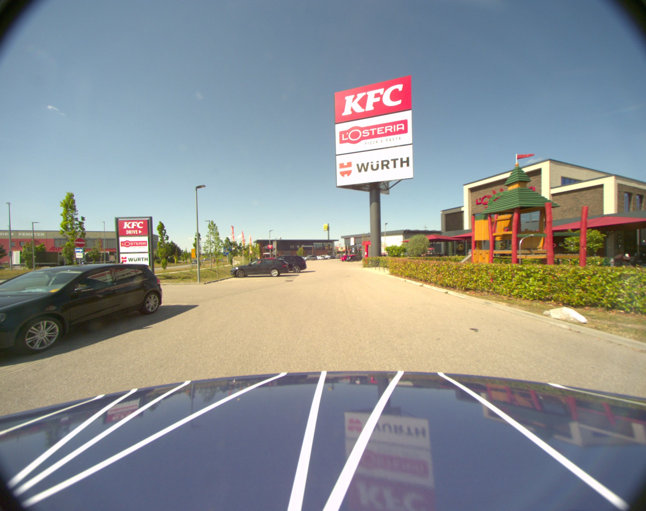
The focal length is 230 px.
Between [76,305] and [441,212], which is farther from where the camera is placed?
[441,212]

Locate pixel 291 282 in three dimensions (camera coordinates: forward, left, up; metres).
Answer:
(14.92, 2.16, -1.60)

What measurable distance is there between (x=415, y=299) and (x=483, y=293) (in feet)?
6.95

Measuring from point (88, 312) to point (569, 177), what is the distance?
34.1 meters

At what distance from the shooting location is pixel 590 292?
5522 mm

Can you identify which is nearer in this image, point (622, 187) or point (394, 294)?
point (394, 294)

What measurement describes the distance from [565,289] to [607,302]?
0.72m

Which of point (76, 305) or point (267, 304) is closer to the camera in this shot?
point (76, 305)

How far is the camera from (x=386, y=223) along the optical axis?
3420cm

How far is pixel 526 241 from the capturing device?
28.1 ft

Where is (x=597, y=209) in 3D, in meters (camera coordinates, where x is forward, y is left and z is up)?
(17.96, -21.63, 3.79)

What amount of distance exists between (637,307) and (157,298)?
11.8 meters

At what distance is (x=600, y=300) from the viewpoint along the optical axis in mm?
5358

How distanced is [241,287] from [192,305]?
4446 millimetres

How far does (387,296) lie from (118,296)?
27.1ft

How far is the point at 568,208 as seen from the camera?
768 inches

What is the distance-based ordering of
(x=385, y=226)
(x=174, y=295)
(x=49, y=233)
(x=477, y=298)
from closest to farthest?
(x=477, y=298) → (x=174, y=295) → (x=385, y=226) → (x=49, y=233)

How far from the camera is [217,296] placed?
393 inches

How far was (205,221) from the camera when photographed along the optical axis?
3335cm

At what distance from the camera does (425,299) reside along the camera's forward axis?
26.3 feet

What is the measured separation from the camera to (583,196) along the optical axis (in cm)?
1865

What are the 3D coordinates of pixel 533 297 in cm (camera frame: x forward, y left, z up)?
(623, -575, -107)

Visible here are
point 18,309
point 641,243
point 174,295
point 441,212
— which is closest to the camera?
point 18,309
